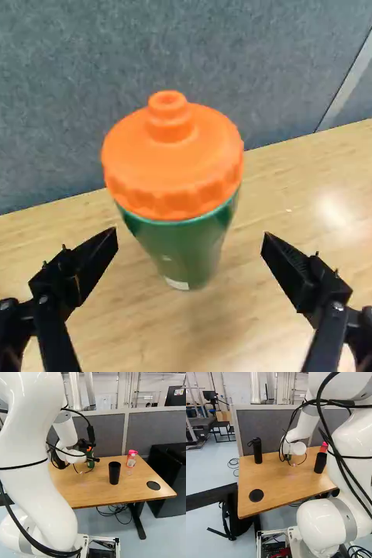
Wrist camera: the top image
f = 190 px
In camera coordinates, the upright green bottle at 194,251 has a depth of 0.109 m.
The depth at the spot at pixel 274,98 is 0.331 m.
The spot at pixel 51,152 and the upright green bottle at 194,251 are 0.285 m apart.
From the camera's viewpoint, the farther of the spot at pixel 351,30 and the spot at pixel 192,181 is the spot at pixel 351,30.
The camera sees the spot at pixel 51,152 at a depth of 0.282 m.
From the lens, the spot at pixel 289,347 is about 0.182 m away.
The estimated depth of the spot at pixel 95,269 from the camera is 0.140 m.
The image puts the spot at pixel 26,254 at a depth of 0.264 m.
